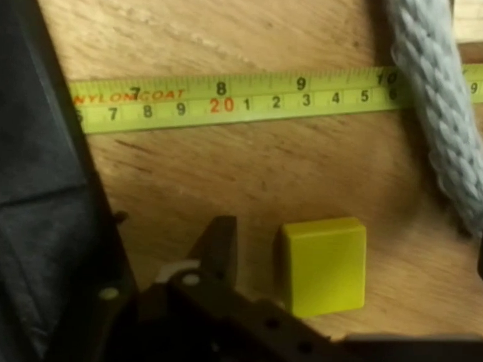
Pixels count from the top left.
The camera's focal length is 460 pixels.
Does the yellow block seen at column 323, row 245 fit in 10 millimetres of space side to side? No
